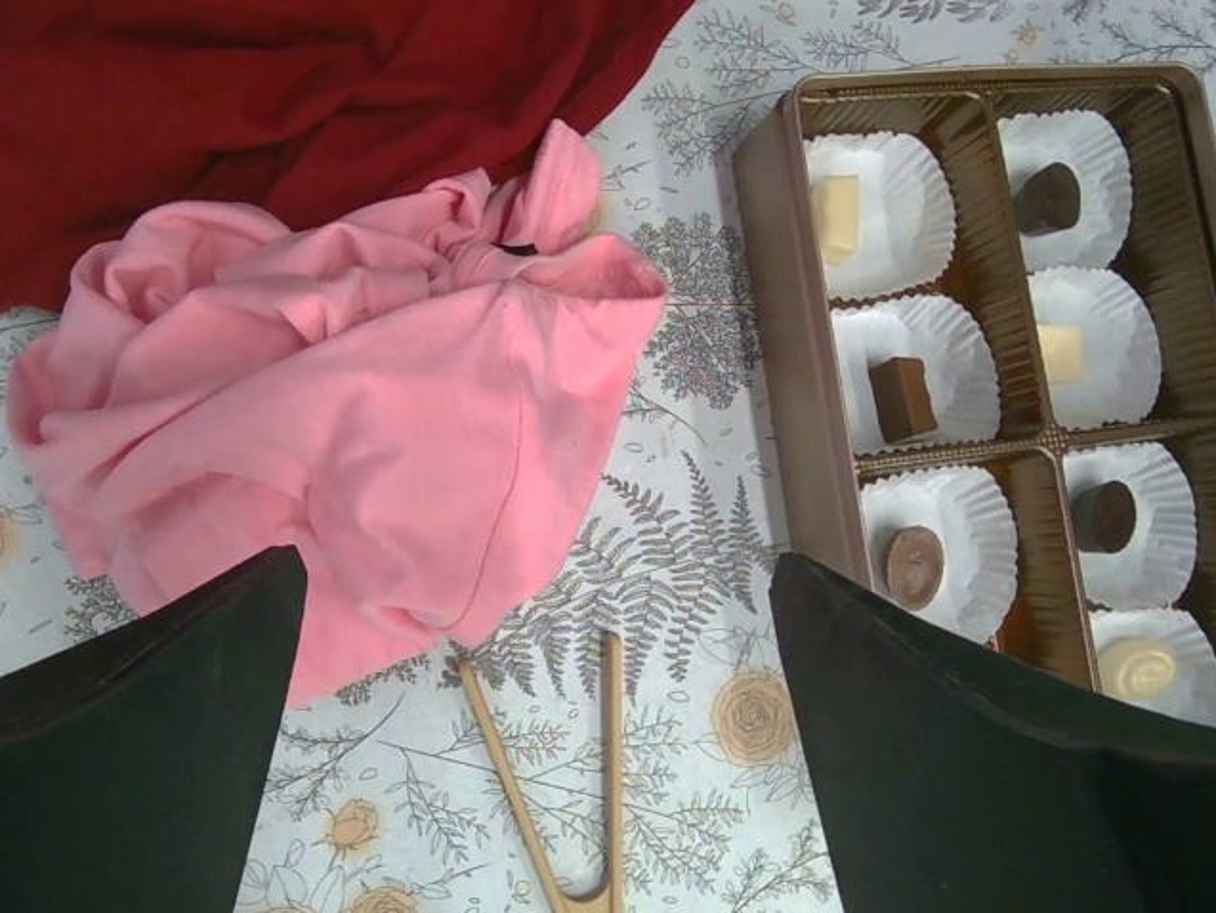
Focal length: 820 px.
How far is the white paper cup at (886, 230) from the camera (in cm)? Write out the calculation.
True span ≈ 7.3 cm
Opposite edges: (872, 134), (896, 291)
Apparent span = √((896 − 872)² + (291 − 134)²) = 159 px
Distance from the camera = focal length × true span / apparent span = 820 × 7.3 / 159 = 37.6 cm
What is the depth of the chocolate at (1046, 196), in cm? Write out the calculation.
True span ≈ 2.9 cm
Opposite edges: (1041, 171), (1054, 231)
Apparent span = √((1054 − 1041)² + (231 − 171)²) = 61 px
Distance from the camera = focal length × true span / apparent span = 820 × 2.9 / 61 = 39.0 cm
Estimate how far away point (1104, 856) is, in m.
0.06
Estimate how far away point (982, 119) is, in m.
0.35
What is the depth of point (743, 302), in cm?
37.6
